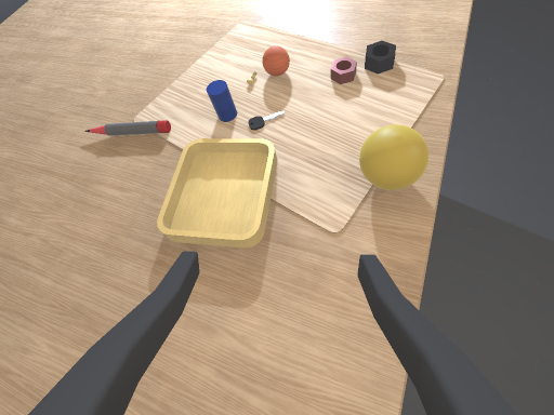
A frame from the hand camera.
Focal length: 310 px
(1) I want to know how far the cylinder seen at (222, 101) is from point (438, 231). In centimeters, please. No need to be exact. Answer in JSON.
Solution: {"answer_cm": 102}
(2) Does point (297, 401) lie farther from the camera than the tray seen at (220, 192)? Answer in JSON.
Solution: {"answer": false}
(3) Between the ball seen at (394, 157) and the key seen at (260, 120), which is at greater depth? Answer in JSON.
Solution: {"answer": "key"}
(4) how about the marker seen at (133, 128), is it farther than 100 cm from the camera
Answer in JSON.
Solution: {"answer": false}
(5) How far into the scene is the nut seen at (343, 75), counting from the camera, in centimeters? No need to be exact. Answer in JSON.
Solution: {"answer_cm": 42}
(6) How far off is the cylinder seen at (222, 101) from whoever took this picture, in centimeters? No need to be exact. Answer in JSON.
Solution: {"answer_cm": 40}
